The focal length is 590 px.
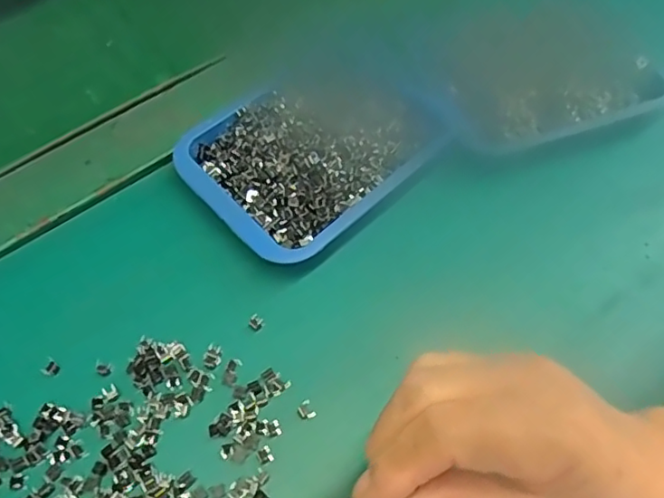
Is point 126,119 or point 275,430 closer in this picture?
point 275,430

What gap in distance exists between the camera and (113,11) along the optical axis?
17.83 inches

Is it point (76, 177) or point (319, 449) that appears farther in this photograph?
point (76, 177)

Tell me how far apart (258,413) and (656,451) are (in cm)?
17.9

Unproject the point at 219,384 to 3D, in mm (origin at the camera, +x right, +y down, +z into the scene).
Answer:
(-60, 72, 311)

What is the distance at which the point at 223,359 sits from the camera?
1.040 feet

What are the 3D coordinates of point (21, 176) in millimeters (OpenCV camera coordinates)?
(-196, -46, 369)

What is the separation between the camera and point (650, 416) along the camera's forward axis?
9.26 inches

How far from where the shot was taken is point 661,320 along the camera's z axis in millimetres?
330

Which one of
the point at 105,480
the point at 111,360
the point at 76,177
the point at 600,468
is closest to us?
the point at 600,468

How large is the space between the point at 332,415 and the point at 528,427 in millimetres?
139

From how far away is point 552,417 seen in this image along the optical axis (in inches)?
7.33

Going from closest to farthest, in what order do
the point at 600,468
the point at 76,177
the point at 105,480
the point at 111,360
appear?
the point at 600,468
the point at 105,480
the point at 111,360
the point at 76,177

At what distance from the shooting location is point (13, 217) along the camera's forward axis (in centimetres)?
35.5

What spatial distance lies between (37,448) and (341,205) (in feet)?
0.667

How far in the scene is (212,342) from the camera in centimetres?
32.1

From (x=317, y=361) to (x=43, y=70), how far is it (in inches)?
11.70

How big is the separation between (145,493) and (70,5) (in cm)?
37.2

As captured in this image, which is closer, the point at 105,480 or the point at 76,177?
the point at 105,480

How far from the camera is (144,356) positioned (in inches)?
12.37

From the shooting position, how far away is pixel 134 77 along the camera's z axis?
42.2 cm

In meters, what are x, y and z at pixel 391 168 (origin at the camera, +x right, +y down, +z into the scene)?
(0.036, -0.049, 0.360)
